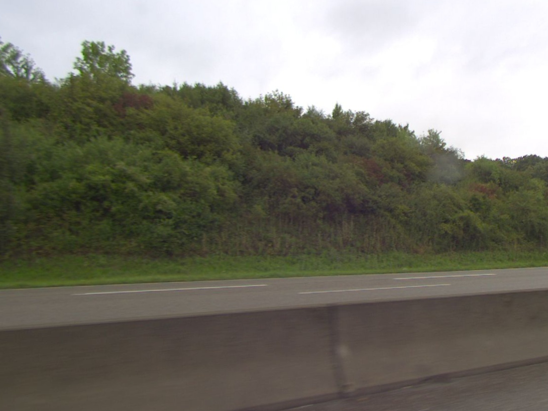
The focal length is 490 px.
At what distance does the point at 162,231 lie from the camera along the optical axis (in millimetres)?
24924

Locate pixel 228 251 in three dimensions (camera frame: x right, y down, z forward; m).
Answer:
(-2.32, 2.36, 26.61)

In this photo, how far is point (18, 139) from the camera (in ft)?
76.1

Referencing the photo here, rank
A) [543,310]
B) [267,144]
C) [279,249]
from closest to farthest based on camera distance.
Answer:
[543,310]
[279,249]
[267,144]

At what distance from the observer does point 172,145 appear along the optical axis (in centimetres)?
3173

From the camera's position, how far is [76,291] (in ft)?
50.9

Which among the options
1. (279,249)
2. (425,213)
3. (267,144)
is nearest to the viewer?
(279,249)

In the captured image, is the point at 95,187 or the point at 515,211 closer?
the point at 95,187

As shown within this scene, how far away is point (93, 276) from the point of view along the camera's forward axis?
2067 centimetres

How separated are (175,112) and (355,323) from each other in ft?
102

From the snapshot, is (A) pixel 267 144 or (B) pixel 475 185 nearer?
(A) pixel 267 144

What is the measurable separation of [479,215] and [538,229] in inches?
206

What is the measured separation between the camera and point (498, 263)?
2832 centimetres

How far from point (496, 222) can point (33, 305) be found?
33.9 m

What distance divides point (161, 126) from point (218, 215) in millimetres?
8624

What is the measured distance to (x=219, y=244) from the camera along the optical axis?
26.9 meters

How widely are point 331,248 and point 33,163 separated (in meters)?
16.0

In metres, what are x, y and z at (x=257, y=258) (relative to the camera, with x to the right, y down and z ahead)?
(-0.79, 2.72, 26.40)

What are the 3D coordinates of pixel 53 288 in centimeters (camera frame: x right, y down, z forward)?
(-697, 259, 1680)

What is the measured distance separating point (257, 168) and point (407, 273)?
1558 cm

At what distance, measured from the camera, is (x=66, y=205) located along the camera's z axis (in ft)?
83.9

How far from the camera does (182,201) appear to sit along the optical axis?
26.2 m

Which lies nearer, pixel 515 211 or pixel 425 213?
pixel 425 213
